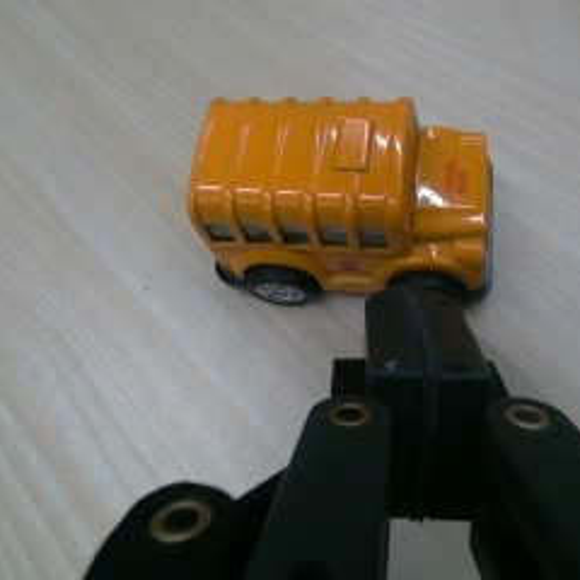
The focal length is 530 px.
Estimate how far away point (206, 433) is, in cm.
12.1
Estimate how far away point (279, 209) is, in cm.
10.4
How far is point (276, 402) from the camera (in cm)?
12.2
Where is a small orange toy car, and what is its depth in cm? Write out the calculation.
Location: (339, 194)
Endpoints: (187, 201), (489, 201)
Size in pixels = 489 − 187 = 302 px
Real size ≈ 6.2 cm
Depth = focal length × real size / size in pixels = 530 × 6.2 / 302 = 10.9 cm
